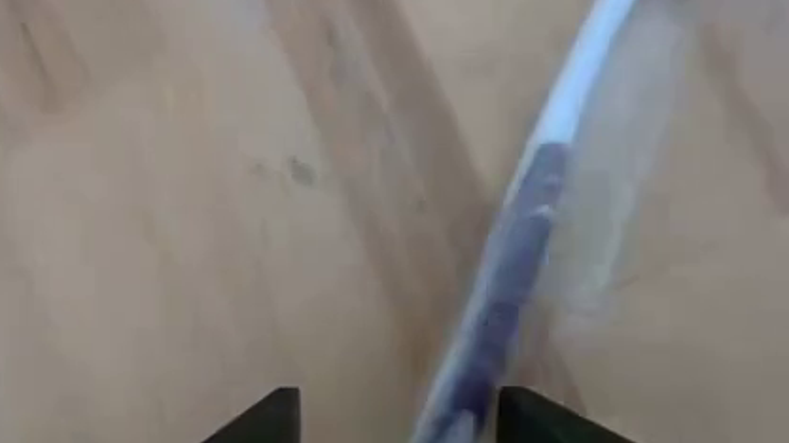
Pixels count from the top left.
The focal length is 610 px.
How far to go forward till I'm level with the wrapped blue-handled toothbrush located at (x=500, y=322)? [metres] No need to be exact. 0.01m
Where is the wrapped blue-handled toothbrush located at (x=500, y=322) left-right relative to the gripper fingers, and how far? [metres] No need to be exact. Right: 0.02m
